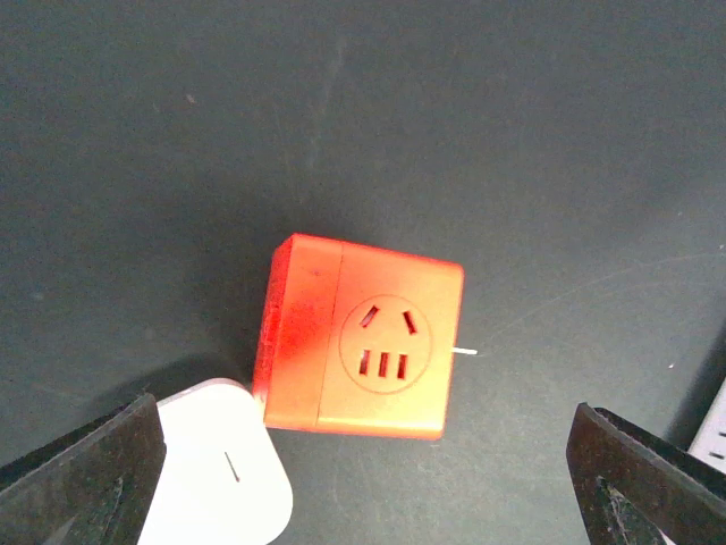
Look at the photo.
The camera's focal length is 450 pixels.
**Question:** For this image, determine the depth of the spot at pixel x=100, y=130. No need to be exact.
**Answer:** about 7 in

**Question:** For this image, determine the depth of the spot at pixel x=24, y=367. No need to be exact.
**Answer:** about 6 in

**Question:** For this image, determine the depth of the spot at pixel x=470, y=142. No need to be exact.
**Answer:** about 9 in

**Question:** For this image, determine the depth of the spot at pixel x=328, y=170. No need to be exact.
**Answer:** about 8 in

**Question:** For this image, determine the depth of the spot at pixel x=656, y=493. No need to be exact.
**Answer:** about 3 in

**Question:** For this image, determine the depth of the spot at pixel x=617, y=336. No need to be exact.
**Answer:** about 10 in

